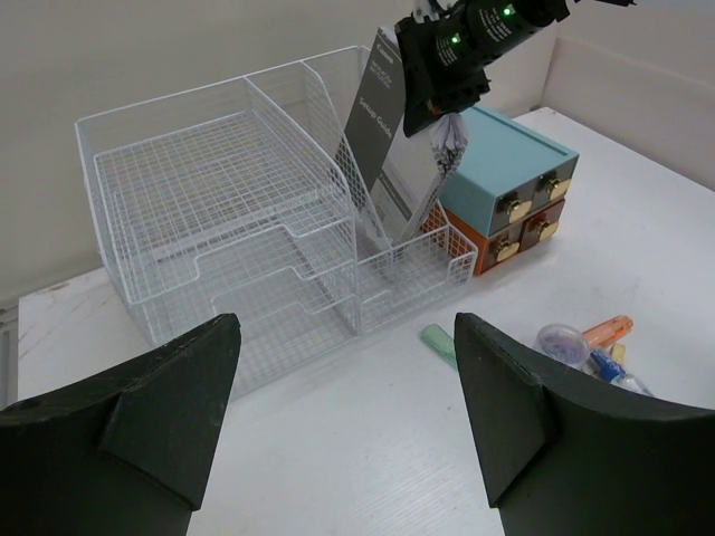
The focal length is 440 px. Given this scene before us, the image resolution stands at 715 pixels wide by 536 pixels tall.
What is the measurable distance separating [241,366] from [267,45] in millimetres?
460

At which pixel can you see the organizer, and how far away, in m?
(223,213), 0.739 m

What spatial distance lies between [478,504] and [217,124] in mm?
574

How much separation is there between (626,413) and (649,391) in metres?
0.539

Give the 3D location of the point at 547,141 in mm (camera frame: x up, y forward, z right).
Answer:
(189, 616, 266)

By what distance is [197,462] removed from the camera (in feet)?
0.371

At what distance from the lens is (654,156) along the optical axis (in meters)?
0.836

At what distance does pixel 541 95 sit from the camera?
3.302 ft

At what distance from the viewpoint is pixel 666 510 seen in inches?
2.03

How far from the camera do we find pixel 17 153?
56.6 cm

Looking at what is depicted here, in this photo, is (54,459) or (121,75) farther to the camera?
(121,75)

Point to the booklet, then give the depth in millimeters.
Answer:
[385, 146], 545 millimeters

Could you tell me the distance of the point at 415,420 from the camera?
0.501 m

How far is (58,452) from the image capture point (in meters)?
0.062

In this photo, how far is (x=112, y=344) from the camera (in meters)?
0.598

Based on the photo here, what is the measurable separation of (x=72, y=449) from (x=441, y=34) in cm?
43.2

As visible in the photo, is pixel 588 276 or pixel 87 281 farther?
pixel 87 281

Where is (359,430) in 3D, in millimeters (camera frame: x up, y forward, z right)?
(-178, 496, -2)

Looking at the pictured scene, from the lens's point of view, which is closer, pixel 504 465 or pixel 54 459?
pixel 54 459
